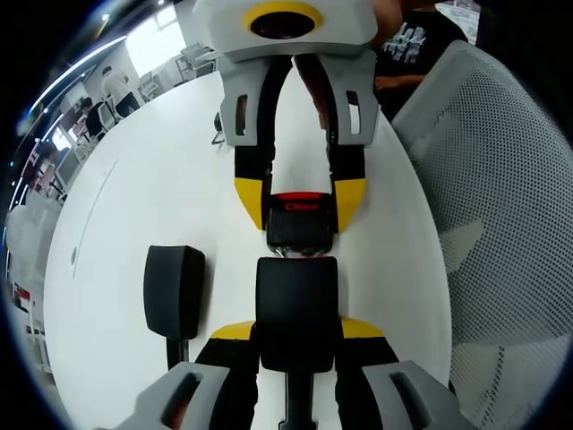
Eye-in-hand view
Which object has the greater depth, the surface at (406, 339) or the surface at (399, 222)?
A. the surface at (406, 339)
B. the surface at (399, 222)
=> B
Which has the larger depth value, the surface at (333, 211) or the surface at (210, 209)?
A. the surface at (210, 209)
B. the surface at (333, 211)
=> A
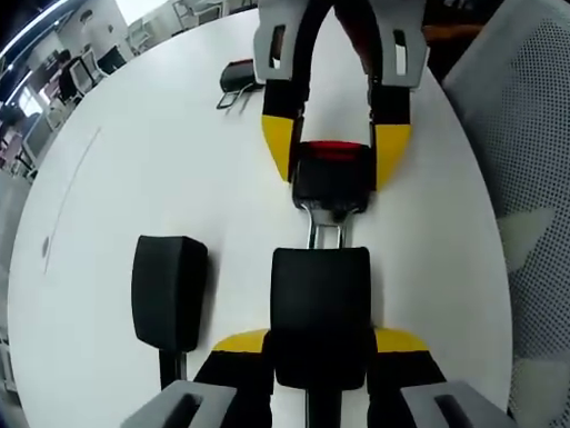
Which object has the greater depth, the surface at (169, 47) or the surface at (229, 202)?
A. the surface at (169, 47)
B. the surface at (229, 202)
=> A
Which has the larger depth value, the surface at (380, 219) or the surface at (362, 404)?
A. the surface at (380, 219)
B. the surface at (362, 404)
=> A
